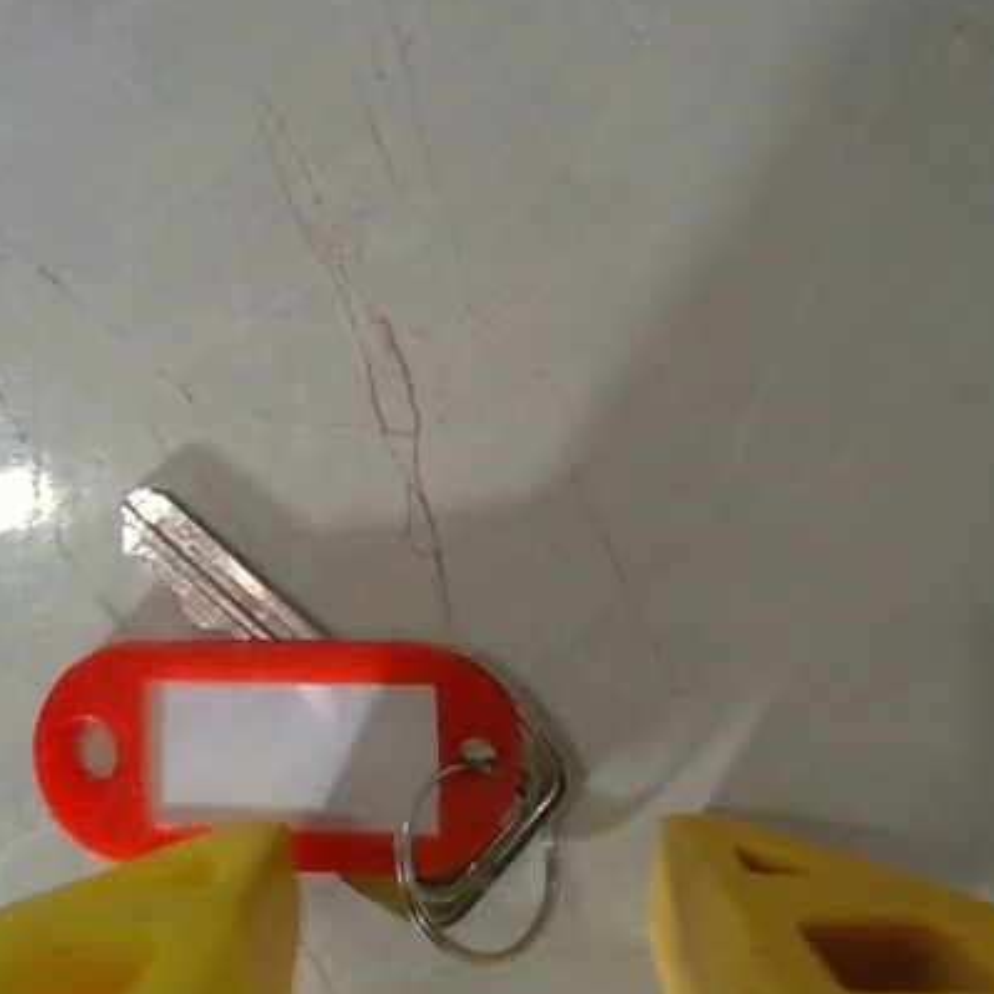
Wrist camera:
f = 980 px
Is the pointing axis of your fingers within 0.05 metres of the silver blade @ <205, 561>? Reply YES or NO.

YES

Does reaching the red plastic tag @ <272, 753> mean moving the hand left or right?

left

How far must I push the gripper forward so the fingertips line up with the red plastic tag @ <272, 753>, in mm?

10 millimetres

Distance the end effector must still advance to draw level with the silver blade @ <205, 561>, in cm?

2.1 centimetres

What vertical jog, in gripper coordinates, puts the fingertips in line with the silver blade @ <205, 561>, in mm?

up by 23 millimetres

